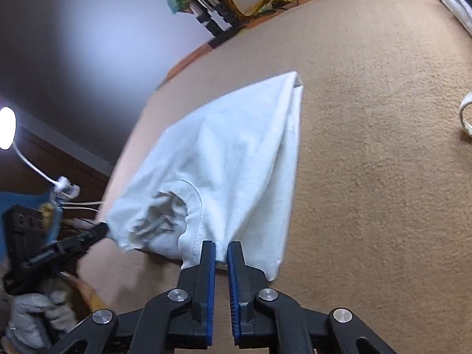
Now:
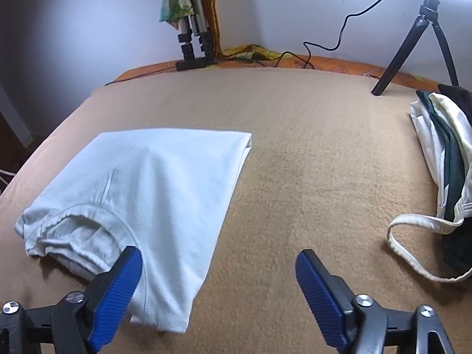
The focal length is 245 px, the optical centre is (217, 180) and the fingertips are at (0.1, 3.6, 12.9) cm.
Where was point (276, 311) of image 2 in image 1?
[371, 236]
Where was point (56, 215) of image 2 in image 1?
[143, 208]
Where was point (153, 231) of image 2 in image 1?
[227, 187]
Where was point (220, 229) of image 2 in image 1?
[296, 169]
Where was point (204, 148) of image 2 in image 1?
[256, 99]
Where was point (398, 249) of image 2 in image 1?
out of view
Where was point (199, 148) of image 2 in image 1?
[251, 101]
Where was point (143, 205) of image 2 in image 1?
[212, 167]
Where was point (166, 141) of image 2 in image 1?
[220, 108]
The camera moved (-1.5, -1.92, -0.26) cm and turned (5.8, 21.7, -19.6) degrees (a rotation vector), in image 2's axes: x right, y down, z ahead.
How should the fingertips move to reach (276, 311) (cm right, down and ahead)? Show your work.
In image 1: (371, 236)
Lens distortion: too large to triangulate
Depth ≈ 14.0 cm
Right of the camera ≈ 3.9 cm
Down from the camera ≈ 8.6 cm
From the fingertips = (right, down, depth) - fingertips = (3.9, 8.6, 14.0) - (0.1, 3.6, 12.9) = (3.8, 5.0, 1.1) cm
If I closed now, would that point be between the fingertips? no
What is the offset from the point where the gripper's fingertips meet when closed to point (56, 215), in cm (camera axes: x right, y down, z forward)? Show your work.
In image 1: (143, 208)
Lens distortion: too large to triangulate
Depth ≈ 21.0 cm
Right of the camera ≈ -16.5 cm
Down from the camera ≈ 3.7 cm
From the fingertips = (right, down, depth) - fingertips = (-16.5, 3.7, 21.0) - (0.1, 3.6, 12.9) = (-16.6, 0.1, 8.1) cm
If I closed now, would that point be between the fingertips? no
